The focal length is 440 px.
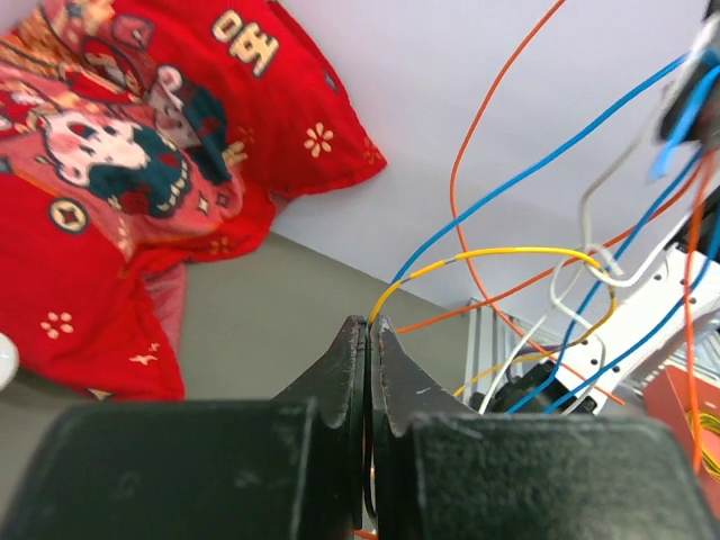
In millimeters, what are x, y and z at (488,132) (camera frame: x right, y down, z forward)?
(174, -196, 620)

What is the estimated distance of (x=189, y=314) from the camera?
0.53 metres

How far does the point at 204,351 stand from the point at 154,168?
0.721ft

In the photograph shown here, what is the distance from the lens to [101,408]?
3.4 centimetres

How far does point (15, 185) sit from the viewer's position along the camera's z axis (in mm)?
400

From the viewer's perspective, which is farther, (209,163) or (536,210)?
(536,210)

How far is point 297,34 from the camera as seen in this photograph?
0.59 m

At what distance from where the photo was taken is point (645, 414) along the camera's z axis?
25.37 inches

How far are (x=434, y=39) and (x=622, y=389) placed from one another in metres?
0.59

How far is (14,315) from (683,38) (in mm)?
765

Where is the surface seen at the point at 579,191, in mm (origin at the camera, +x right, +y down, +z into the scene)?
(310, -114, 632)

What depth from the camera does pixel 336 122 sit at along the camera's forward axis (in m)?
0.61

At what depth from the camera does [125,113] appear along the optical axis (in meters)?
0.52

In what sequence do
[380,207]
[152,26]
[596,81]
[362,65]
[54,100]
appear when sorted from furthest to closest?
[380,207], [362,65], [596,81], [152,26], [54,100]

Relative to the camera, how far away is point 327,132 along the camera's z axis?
0.60 meters

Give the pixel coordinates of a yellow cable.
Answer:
(506, 251)

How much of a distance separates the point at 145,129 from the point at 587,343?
1.779ft

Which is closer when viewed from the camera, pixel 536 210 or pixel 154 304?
pixel 154 304
